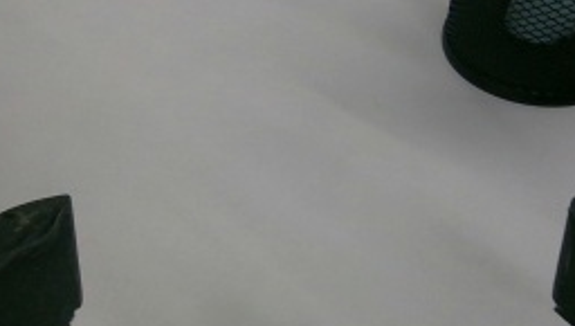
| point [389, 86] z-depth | 22.2 cm. |
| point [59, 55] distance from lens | 26.9 cm. |
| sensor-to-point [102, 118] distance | 23.4 cm. |
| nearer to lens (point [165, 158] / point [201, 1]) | Point [165, 158]. |
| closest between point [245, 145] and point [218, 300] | Point [218, 300]. |
